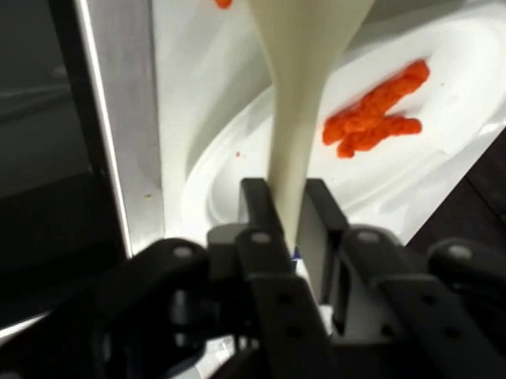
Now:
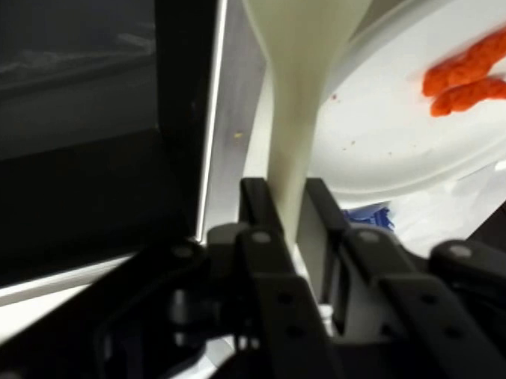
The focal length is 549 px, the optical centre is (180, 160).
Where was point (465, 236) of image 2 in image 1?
[406, 240]
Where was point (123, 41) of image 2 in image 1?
[60, 74]
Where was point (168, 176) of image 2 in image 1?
[101, 221]
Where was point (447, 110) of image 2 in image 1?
[352, 151]
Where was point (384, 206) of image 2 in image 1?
hidden
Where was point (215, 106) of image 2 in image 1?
[117, 179]
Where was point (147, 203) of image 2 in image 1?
[81, 251]
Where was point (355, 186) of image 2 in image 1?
hidden
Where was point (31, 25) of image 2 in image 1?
out of view
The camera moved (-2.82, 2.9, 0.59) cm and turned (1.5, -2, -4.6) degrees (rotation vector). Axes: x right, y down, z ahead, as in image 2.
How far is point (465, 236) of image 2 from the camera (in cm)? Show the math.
Match in image 1: (406, 240)
Lens distortion: small
Without the rotation = (406, 240) rotated by (-1.5, 2, 4.6) degrees = (422, 275)
Shift in x = 422 - 465 = -43 px
Pixels from centre = 422 - 180 = 242 px
Depth = (focal length * move right - pixels from centre * move ahead) / shift = (549 * (-2.82) - 242 * 0.59) / (-43) = (-1548.18 - 142.78) / (-43) = -1690.96 / (-43) = 39.3 cm
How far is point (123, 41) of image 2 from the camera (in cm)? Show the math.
Match in image 1: (60, 74)
Lens distortion: small
Without the rotation = (60, 74) rotated by (-1.5, 2, 4.6) degrees = (87, 81)
Shift in y = 81 - 41 = 40 px
Pixels from centre = 81 - 160 = -79 px
Depth = (focal length * move down - pixels from centre * move ahead) / shift = (549 * 2.9 - (-79) * 0.59) / 40 = (1592.1 - (-46.61)) / 40 = 1638.71 / 40 = 41.0 cm
